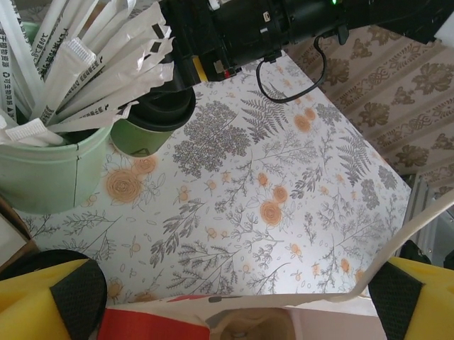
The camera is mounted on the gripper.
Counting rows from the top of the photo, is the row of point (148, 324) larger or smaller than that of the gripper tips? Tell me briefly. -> The row number is larger for point (148, 324).
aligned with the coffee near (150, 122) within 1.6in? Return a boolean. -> false
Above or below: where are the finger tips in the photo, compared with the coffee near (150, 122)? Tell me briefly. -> The finger tips appear below the coffee near (150, 122) in the photo.
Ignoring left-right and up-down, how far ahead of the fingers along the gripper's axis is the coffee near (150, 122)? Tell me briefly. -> 7.6in more.
